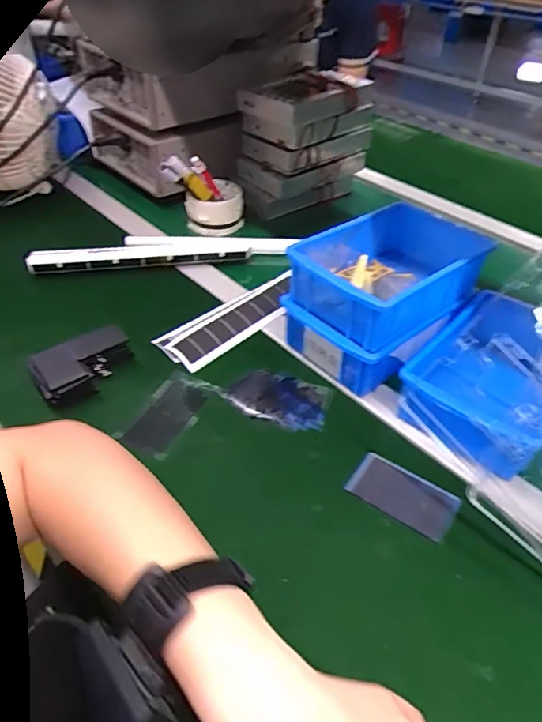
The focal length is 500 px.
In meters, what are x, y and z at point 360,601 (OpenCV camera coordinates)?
(0.068, 0.183, 0.384)

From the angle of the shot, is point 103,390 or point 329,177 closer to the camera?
point 103,390

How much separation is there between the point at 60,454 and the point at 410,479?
30.2 centimetres

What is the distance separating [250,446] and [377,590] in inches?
6.52

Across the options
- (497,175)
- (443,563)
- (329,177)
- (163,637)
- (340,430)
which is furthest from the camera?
(497,175)

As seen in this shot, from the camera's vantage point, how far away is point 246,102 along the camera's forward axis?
761mm

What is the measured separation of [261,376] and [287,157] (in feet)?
1.30

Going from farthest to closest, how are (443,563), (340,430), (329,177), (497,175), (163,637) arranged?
(497,175), (329,177), (340,430), (443,563), (163,637)

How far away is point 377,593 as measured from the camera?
1.274 ft

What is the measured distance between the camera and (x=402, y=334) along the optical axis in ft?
1.68

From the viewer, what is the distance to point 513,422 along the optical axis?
1.405 feet

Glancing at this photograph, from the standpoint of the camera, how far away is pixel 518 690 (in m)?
0.34

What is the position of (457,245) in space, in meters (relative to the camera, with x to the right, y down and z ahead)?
(0.235, -0.146, 0.635)

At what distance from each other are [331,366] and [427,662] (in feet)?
0.94

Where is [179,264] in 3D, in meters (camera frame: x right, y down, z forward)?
(-0.127, -0.134, 0.701)

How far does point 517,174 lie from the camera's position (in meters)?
0.97

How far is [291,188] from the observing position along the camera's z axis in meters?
0.81

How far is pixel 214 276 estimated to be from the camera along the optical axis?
0.70 m

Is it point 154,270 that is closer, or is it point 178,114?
point 154,270

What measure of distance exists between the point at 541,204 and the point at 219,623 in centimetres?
100.0

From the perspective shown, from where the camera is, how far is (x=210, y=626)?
0.24m

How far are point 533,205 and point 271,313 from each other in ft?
2.16

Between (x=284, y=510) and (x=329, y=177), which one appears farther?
(x=329, y=177)
